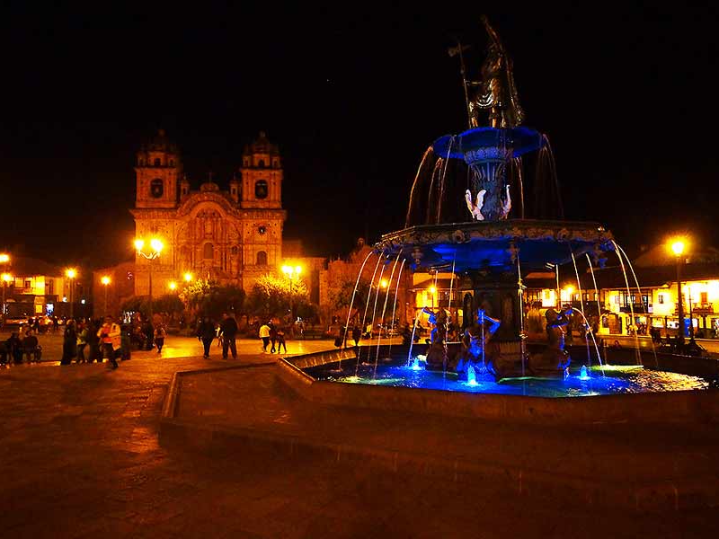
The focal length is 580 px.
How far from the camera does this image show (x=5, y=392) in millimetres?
10262

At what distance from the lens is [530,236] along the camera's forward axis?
926cm

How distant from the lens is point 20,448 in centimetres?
613

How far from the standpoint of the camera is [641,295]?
39.7 meters

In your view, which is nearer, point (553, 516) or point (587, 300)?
point (553, 516)

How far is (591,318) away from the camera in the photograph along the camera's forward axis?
12.4 meters

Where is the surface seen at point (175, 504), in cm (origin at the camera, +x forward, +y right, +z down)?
(448, -143, 182)

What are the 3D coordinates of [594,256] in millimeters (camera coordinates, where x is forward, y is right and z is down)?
(11249, 4567, -253)

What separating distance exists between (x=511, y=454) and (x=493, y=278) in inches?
241

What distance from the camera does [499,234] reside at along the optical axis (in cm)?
922

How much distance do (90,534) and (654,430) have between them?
5.47 meters

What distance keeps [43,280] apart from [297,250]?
27231 mm

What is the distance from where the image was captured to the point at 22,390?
10.4 metres

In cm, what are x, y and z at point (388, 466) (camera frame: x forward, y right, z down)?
(527, 27, 180)

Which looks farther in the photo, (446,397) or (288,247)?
(288,247)

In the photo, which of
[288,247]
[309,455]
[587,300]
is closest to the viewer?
[309,455]

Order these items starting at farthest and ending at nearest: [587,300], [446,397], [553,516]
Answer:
[587,300]
[446,397]
[553,516]

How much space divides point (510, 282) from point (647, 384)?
2911 millimetres

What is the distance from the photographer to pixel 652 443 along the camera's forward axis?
5.68m

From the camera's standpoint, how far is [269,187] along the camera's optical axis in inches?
2501

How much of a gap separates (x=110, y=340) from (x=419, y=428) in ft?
34.3

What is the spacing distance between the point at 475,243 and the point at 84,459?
660cm
